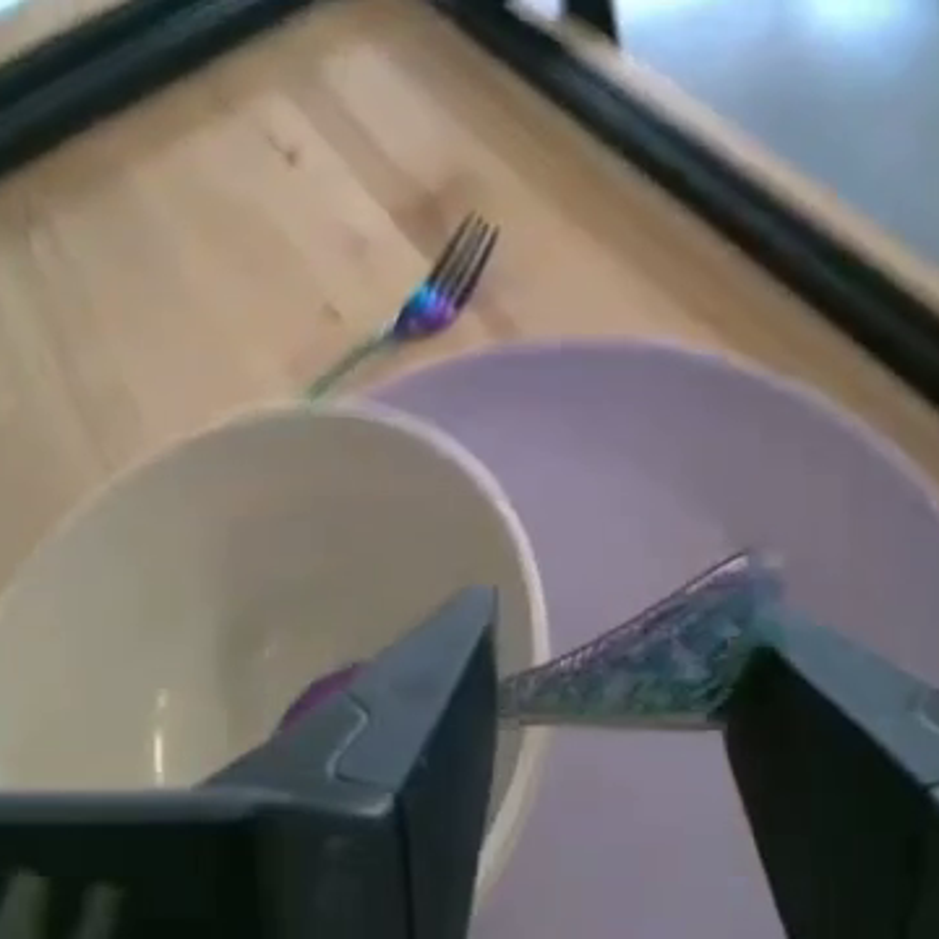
For the fork near (416, 301) to have a larger x coordinate than the spoon near (658, 658), which way must the x-axis increase across the image: left or right?
[1] right
[2] left
=> 2
Dragging a cursor across the photo from the left edge to the right edge, which would it pass first, the fork near (416, 301) or the spoon near (658, 658)?
[1] the spoon
[2] the fork
=> 2
If the photo were a map with north at the top, would the spoon near (658, 658) be north of the fork near (416, 301)?
[1] no
[2] yes
=> 1
